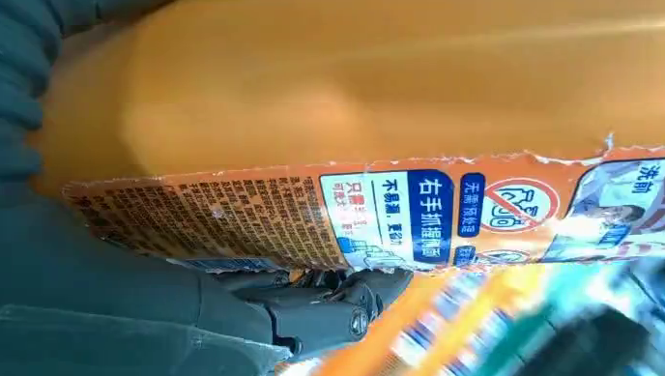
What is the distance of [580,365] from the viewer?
769 millimetres

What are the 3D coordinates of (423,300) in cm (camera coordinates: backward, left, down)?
(-32.3, -7.1, 8.7)

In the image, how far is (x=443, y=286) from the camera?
0.326 m

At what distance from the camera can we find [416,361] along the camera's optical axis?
13.83 inches

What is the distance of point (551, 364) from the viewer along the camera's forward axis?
2.293ft

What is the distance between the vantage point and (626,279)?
0.841 meters

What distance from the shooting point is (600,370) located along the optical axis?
2.498 feet

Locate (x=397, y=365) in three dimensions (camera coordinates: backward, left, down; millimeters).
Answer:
(-333, -52, 143)

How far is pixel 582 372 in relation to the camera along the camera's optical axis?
76.6cm

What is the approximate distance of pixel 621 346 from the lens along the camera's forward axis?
30.23 inches

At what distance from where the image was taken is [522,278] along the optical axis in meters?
0.404
